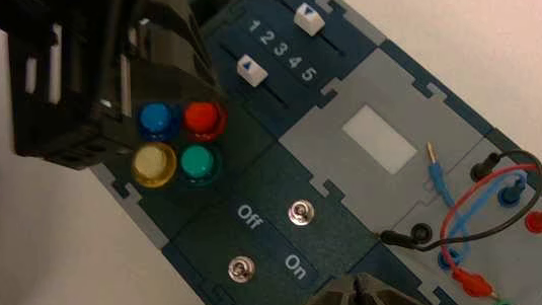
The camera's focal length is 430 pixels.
In this image, is the teal button near (x=198, y=158) narrower than 0.01 metres? (yes/no)
no
Let me know the depth of the teal button near (x=198, y=158). No need to be exact.
0.29 metres
